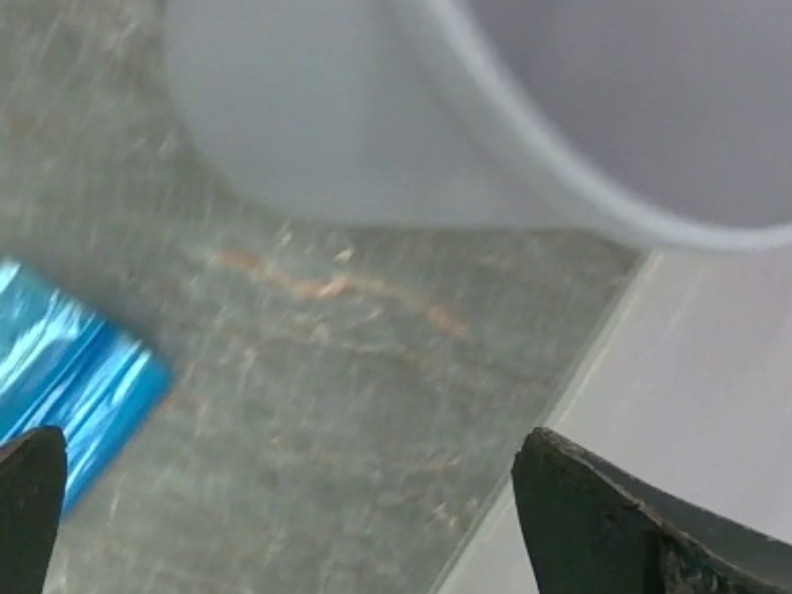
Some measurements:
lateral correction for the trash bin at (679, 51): 17.1 centimetres right
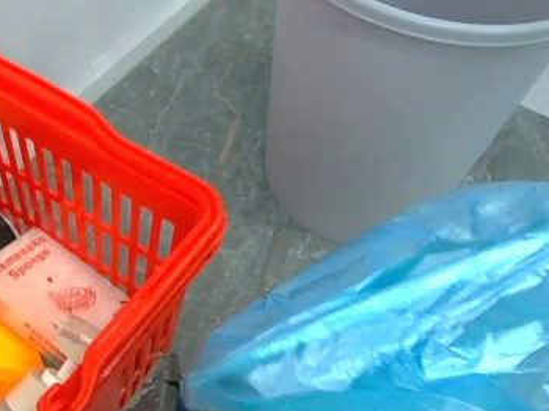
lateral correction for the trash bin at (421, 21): 14.2 centimetres right
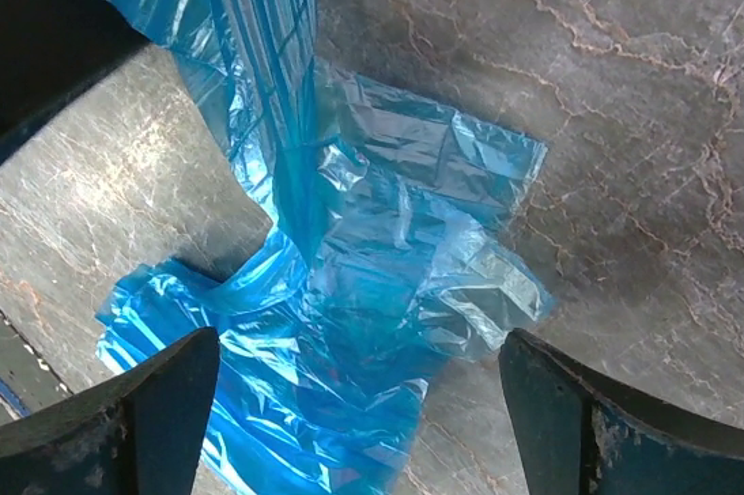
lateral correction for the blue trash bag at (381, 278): 0.8 centimetres right
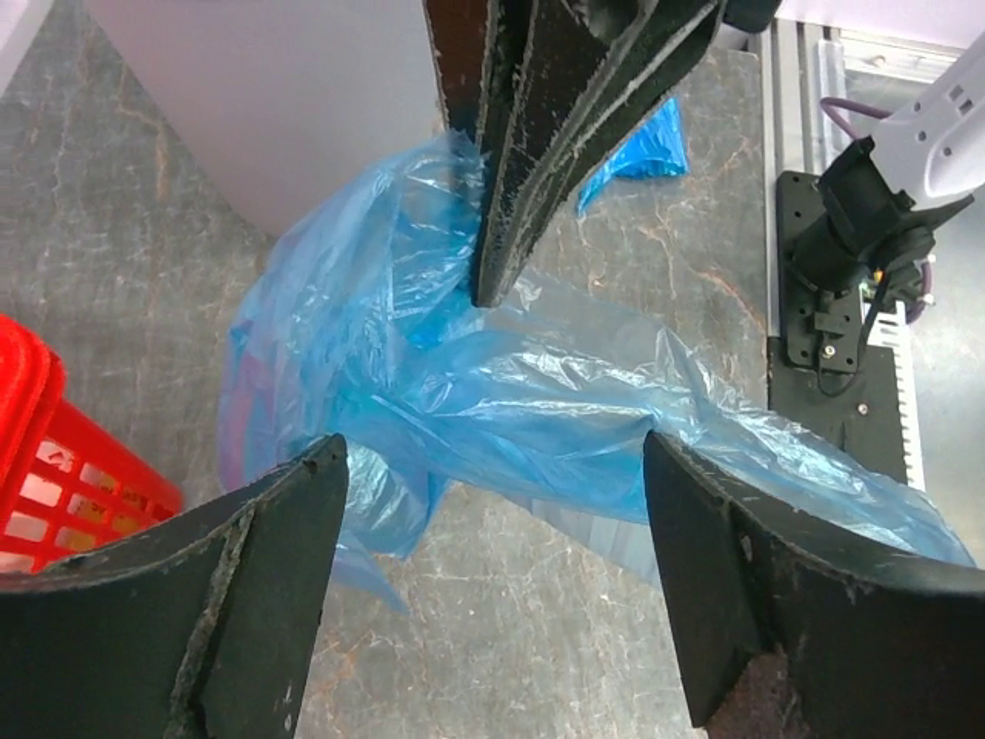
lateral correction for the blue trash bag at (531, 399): 0.9 centimetres right
